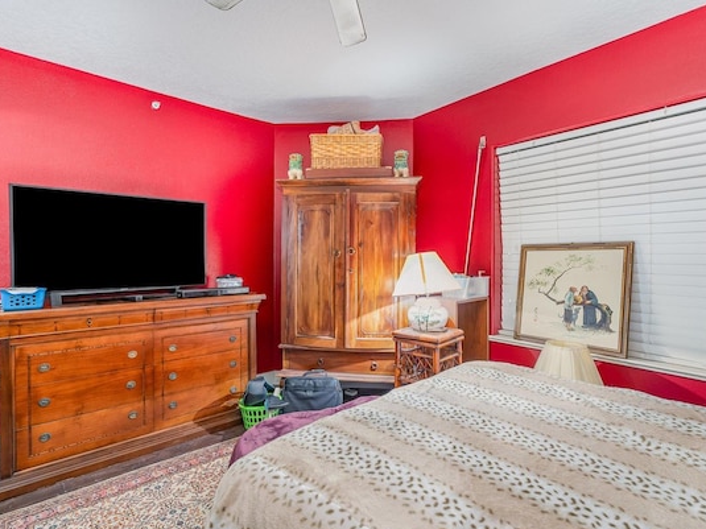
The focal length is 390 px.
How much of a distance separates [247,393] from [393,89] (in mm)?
2498

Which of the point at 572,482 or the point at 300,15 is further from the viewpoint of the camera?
the point at 300,15

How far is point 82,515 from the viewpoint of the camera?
1.81 metres

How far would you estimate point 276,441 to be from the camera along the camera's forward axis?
1.07 metres

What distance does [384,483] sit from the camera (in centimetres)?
85

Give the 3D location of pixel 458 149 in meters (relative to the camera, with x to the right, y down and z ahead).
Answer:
(0.87, -0.96, 3.22)

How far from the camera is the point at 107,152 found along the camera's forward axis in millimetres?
2793

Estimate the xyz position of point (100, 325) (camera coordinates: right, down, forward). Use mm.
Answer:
(-1467, 351, 2250)

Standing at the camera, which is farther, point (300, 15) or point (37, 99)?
point (37, 99)

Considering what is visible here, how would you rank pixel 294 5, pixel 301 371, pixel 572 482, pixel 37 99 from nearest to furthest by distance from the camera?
1. pixel 572 482
2. pixel 294 5
3. pixel 37 99
4. pixel 301 371

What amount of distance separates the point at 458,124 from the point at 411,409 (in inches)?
103

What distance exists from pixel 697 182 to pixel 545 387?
4.95 feet

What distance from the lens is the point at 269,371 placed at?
3713mm

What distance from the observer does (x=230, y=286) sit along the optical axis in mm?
2898

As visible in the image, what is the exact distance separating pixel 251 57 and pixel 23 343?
212cm

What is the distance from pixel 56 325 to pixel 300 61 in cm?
217

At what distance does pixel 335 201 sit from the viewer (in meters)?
3.20

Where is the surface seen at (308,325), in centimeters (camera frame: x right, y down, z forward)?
(-38, 51, 327)

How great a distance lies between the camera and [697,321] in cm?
205

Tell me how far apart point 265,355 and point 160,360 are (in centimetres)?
131

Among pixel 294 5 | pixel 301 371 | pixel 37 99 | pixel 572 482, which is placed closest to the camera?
pixel 572 482

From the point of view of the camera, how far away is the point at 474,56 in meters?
2.51

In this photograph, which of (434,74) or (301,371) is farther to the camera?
(301,371)
